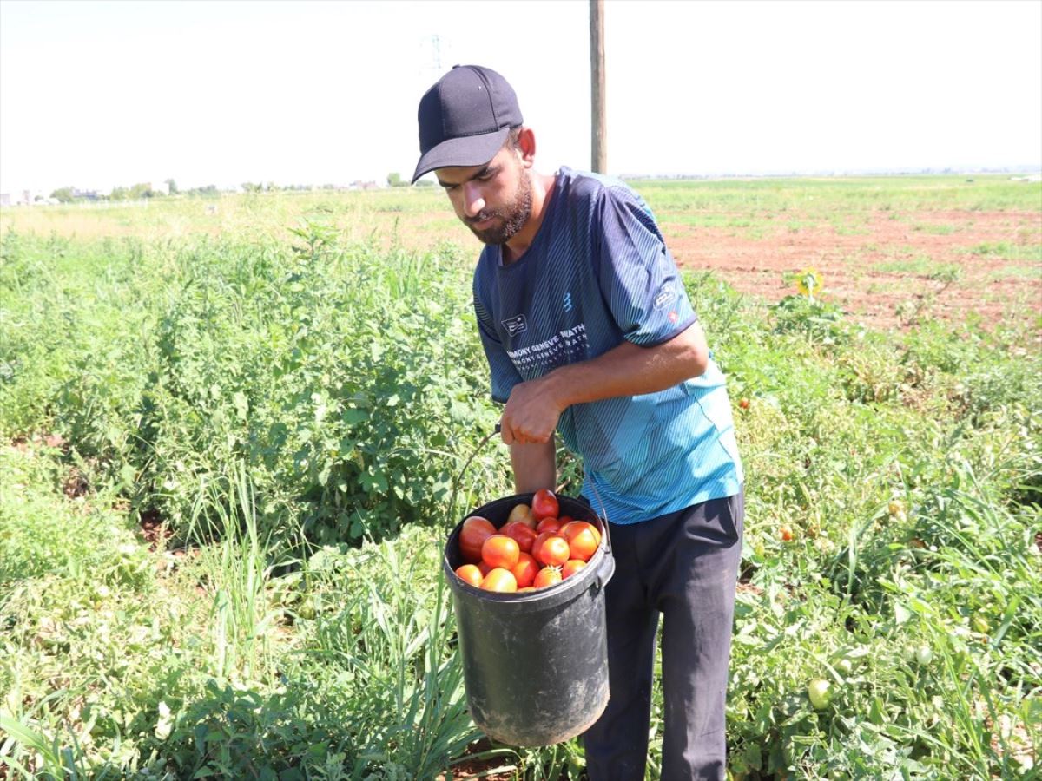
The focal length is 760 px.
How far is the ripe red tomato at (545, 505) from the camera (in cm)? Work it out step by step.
Edges: (542, 489), (542, 520)
Real size ≈ 7.9 cm
Apparent size = 520 - 489 = 31 px
Depth = focal length × real size / apparent size = 760 × 7.9 / 31 = 193.7 cm
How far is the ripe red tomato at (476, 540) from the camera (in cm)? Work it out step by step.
Edges: (489, 520), (465, 563)
Real size ≈ 11.7 cm
Apparent size = √((489 - 465)² + (563 - 520)²) = 49 px
Depth = focal length × real size / apparent size = 760 × 11.7 / 49 = 181.5 cm
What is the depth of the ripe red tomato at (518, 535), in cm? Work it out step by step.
Edges: (499, 528), (531, 553)
Real size ≈ 9.5 cm
Apparent size = √((531 - 499)² + (553 - 528)²) = 41 px
Depth = focal length × real size / apparent size = 760 × 9.5 / 41 = 176.1 cm
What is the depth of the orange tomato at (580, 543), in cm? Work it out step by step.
Edges: (559, 534), (601, 534)
Real size ≈ 9.5 cm
Apparent size = 601 - 559 = 42 px
Depth = focal length × real size / apparent size = 760 × 9.5 / 42 = 171.9 cm
